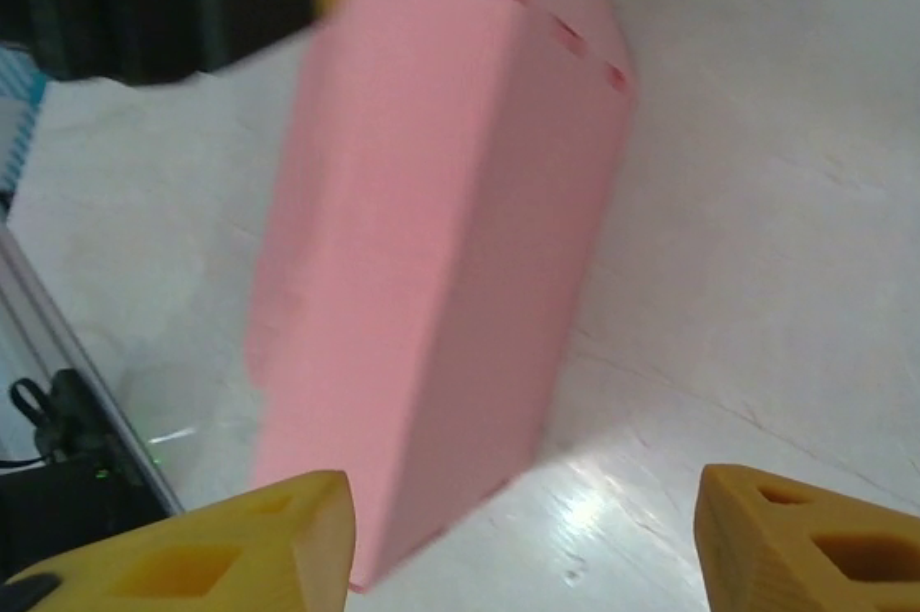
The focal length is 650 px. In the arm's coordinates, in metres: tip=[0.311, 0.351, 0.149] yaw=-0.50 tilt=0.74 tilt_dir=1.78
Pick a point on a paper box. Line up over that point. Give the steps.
Paper box: pixel (456, 139)
Spot straight below the gripper: (736, 395)
Gap right in the image ≈ -0.036 m
Gap up in the image ≈ 0.066 m
Image right, in the arm's axes = (cos(yaw), sin(yaw)) = (cos(-0.50), sin(-0.50)) = (0.878, -0.479)
Image up, in the arm's axes = (-sin(yaw), cos(yaw)) = (0.479, 0.878)
Move = gap right × image right + gap up × image up = -0.036 × (0.878, -0.479) + 0.066 × (0.479, 0.878) = (0.000, 0.075) m
Target = tip + move = (0.311, 0.351) + (0.000, 0.075) = (0.311, 0.426) m
Length of the move = √(0.000² + 0.075²) = 0.075 m
Lined up already (within 0.02 m)? 0.075 ≥ 0.02, so no
